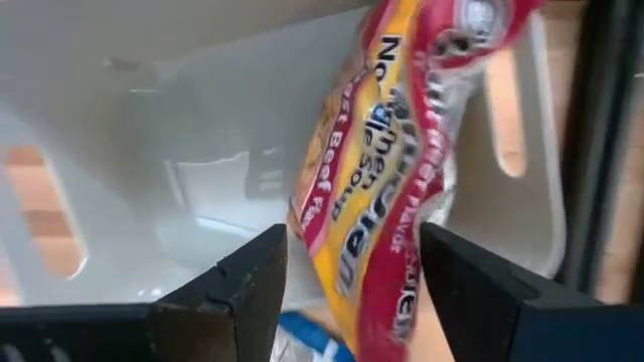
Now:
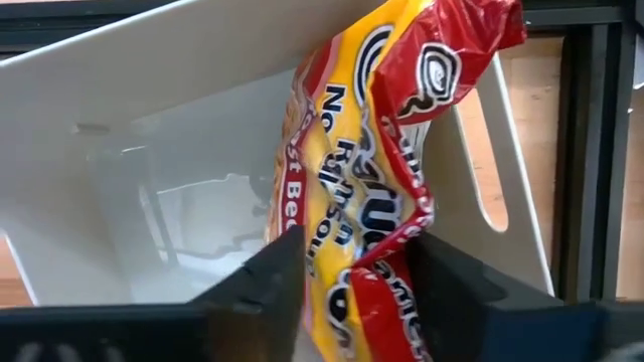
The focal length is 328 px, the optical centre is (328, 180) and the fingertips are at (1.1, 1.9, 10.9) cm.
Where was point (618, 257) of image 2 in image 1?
[615, 214]
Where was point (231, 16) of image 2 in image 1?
out of view
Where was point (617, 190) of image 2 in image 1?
[619, 152]
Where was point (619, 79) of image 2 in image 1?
[636, 45]
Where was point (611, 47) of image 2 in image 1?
[633, 12]
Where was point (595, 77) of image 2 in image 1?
[613, 43]
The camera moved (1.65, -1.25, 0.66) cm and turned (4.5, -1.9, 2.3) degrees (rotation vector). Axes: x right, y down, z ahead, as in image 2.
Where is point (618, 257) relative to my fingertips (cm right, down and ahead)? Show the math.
Same point in image 1: (615, 214)
Lens distortion: small, but the parallax is too slight for a reliable depth
Depth by eye ≈ 16.3 cm
Right of the camera ≈ 14.6 cm
Down from the camera ≈ 3.9 cm
From the fingertips = (right, down, depth) − fingertips = (14.6, 3.9, 16.3) − (1.1, 1.9, 10.9) = (13.5, 2.0, 5.4) cm
Between the fingers? no
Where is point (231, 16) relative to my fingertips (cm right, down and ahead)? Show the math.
Same point in image 1: out of view, so can't triangulate
Depth by eye ≈ 10.7 cm
Right of the camera = (x − centre x) × depth / focal length = (231 − 328) × 10.7 / 328 = -3.2 cm
Down from the camera = (y − centre y) × depth / focal length = (16 − 180) × 10.7 / 328 = -5.3 cm
From the fingertips = (right, down, depth) − fingertips = (-3.2, -5.3, 10.7) − (1.1, 1.9, 10.9) = (-4.3, -7.2, -0.2) cm
Between the fingers? no
